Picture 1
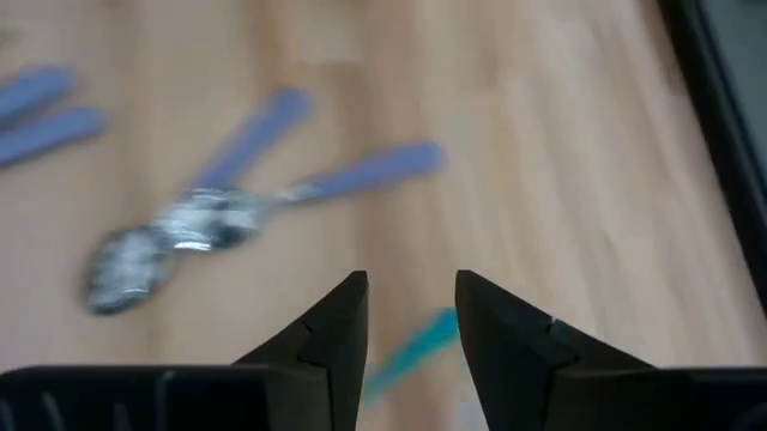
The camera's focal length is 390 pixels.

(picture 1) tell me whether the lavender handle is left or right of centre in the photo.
left
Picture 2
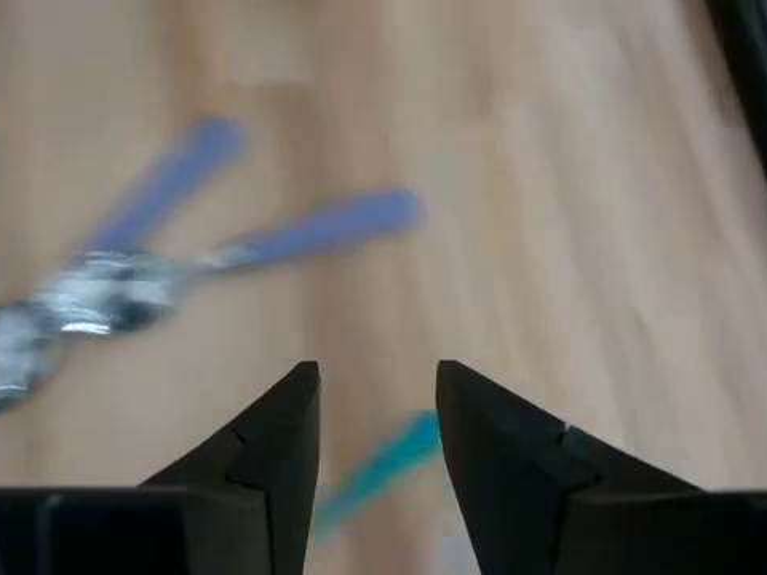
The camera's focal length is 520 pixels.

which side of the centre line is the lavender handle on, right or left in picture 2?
left
